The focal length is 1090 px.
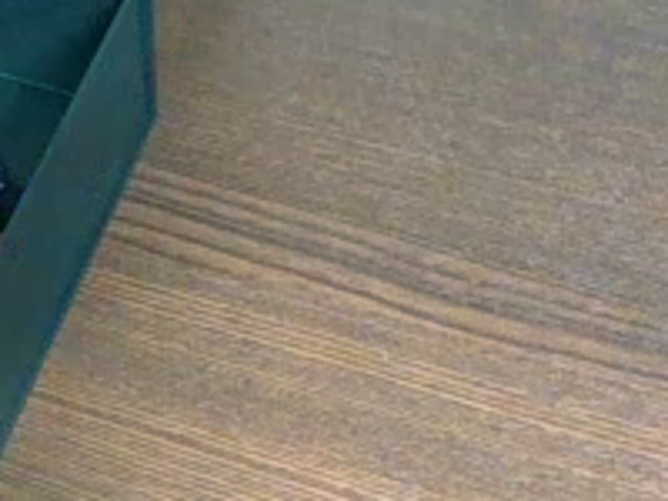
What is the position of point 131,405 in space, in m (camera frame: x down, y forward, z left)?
(0.055, 0.380, 0.072)

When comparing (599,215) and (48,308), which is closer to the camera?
(48,308)

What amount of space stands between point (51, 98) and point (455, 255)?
17.1 centimetres

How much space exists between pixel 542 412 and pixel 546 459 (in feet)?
0.054

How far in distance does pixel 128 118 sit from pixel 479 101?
14.5 cm

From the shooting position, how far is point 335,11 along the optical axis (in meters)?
0.476

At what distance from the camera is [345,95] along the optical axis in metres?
0.455

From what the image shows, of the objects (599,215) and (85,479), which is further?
(599,215)

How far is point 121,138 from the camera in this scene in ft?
1.320

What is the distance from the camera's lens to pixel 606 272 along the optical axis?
0.429 metres

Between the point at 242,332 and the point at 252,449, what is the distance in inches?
1.73

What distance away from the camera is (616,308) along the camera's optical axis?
0.422 metres

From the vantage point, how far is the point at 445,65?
46.8 centimetres

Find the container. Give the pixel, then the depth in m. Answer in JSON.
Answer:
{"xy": [11, 349], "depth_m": 0.345}

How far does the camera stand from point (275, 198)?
0.428 metres

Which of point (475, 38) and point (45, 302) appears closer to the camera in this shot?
point (45, 302)

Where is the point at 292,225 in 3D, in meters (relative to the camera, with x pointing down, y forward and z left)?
(-0.010, 0.423, 0.018)

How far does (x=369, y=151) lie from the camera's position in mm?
443
